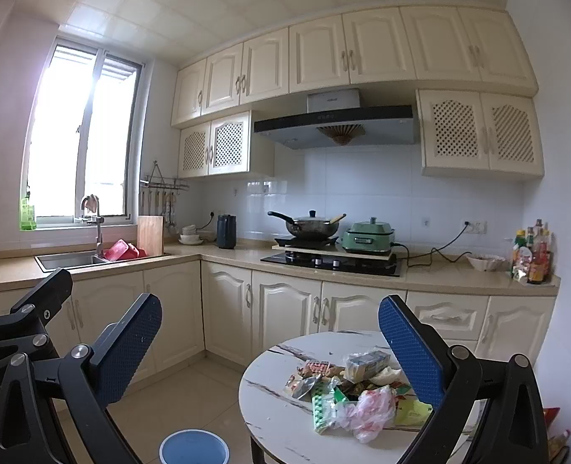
Depth estimate for pixel (455, 220), please. (in meters) Just the number.
1.3
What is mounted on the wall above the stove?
A range hood is mounted above the stove.
Is pixel (272, 230) or is the round table near (271, 405) the farther one from the camera?
pixel (272, 230)
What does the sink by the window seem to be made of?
Stainless steel
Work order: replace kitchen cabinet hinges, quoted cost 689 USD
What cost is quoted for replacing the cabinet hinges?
The quoted cost is 689 USD.
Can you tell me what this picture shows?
It shows a kitchen with cream cabinets, a stove with cookware, a sink by a window, and a round table holding packaged items, with dark gripper parts at the edges.
